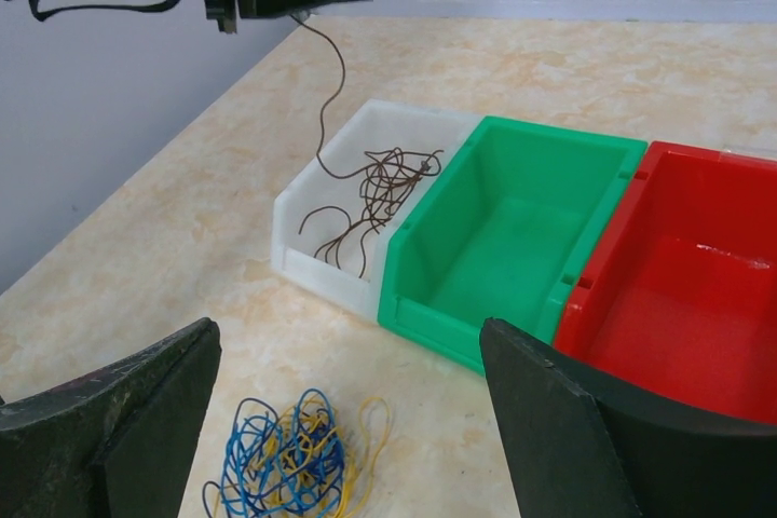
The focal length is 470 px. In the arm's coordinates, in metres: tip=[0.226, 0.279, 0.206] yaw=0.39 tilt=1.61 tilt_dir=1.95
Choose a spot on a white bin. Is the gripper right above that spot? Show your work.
White bin: at (392, 124)
Where the gripper would land: (454, 497)
Gap right in the picture ~ -0.004 m
Gap up in the picture ~ 0.299 m
Picture right, in the arm's axes = (cos(yaw), sin(yaw)) = (cos(0.39), sin(0.39)) = (0.925, 0.380)
Picture up, in the arm's axes = (-sin(yaw), cos(yaw)) = (-0.380, 0.925)
Move = gap right * picture right + gap up * picture up = -0.004 * (0.925, 0.380) + 0.299 * (-0.380, 0.925) = (-0.117, 0.275) m
New position = tip + move = (0.226, 0.279) + (-0.117, 0.275) = (0.109, 0.554) m
Distance to move = sqrt((-0.117)**2 + 0.275**2) = 0.299 m
Lined up (within 0.02 m)? 0.299 >= 0.02, so no
